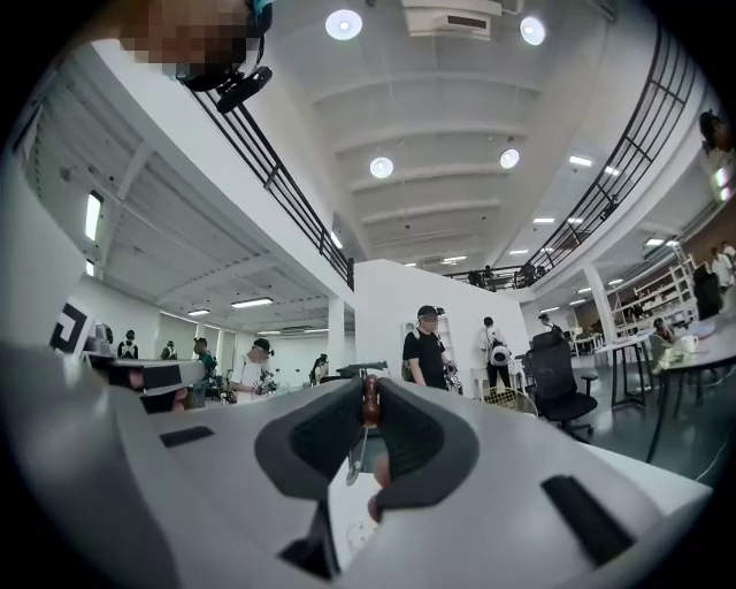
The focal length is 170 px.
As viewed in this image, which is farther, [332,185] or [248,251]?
[332,185]

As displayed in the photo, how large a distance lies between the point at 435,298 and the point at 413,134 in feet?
15.28

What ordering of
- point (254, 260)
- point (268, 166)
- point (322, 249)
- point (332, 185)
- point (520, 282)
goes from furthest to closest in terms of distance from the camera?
point (520, 282), point (332, 185), point (322, 249), point (254, 260), point (268, 166)

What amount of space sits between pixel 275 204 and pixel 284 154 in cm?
166.3

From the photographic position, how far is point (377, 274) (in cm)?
479.1

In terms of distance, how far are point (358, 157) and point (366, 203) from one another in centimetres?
194.8

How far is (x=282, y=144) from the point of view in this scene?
2462mm

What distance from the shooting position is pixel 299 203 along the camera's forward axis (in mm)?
2678

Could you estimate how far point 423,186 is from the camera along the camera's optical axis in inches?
226.64

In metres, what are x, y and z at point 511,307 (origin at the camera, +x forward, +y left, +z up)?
(3.701, -3.563, -0.345)

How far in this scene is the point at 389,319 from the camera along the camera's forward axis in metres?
4.22

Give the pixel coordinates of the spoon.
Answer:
(369, 405)

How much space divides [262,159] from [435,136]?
4.93m

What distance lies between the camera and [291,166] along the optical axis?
277.7 cm

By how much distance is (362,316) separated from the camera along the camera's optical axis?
4451mm

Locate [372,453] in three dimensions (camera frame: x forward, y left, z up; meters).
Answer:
(1.646, -0.020, -1.908)

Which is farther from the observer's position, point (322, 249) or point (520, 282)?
point (520, 282)

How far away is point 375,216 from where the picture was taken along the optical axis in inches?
277.30
